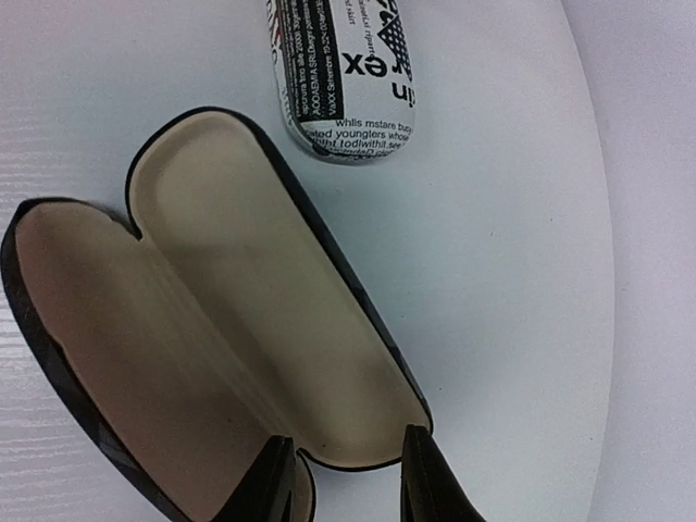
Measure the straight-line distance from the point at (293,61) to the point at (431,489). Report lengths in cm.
15.5 cm
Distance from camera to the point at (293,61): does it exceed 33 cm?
no
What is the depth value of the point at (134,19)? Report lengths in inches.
4.9 in
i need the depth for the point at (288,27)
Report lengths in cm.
13.8 cm
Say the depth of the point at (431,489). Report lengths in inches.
2.5 in
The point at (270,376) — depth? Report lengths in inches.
5.5 in
